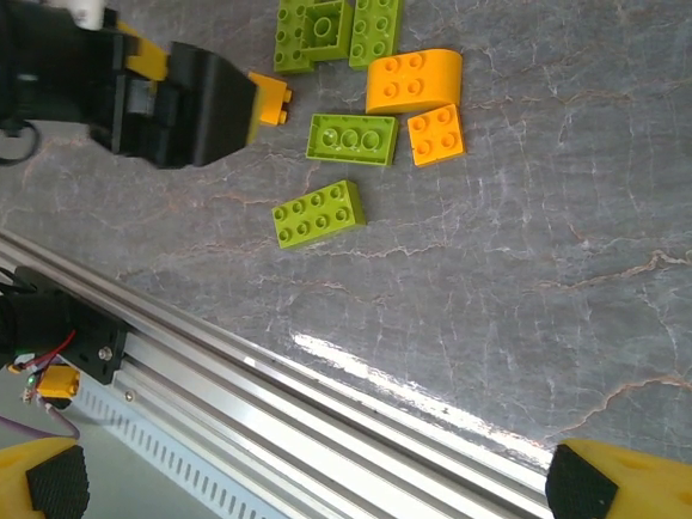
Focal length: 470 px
Trimming the image from the top edge downward, which of the orange brick at <435, 130> or the lime green brick at <326, 212> stays visible longer?
Answer:
the lime green brick
The arm nudges the orange brick at <435, 130> directly toward the lime green brick at <326, 212>. In which image direction does the orange brick at <435, 130> move, left or right?
Answer:
left
If a person described the orange brick at <435, 130> as being to the left of the lime green brick at <326, 212> here, did they make an error?
Answer:
yes
